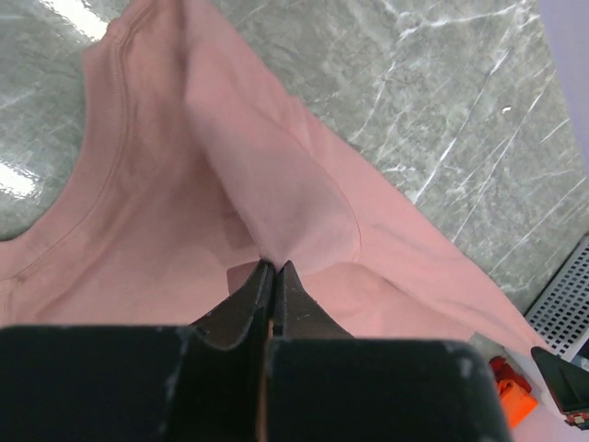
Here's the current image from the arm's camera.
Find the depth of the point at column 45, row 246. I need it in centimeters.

Estimated at 25.4cm.

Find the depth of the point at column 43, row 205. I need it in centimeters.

Estimated at 24.5cm.

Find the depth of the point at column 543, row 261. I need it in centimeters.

Estimated at 63.8cm.

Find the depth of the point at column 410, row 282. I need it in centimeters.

Estimated at 43.0cm.

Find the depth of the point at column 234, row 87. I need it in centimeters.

Estimated at 26.8cm.

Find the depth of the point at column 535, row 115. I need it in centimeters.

Estimated at 46.9cm.

